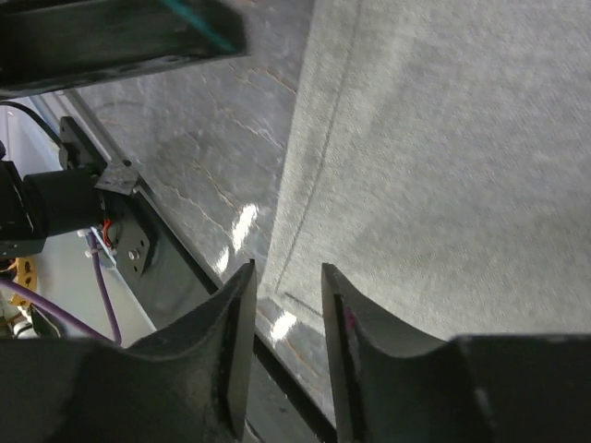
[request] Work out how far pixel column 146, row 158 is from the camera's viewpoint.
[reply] about 12.5 inches
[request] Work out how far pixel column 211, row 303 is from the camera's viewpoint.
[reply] about 4.0 inches
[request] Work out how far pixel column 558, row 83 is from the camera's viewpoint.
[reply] about 4.8 inches
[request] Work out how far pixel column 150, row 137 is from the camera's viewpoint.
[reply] about 12.0 inches
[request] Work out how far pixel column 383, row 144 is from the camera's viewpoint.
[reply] about 6.7 inches
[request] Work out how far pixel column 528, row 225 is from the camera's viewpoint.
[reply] about 5.4 inches
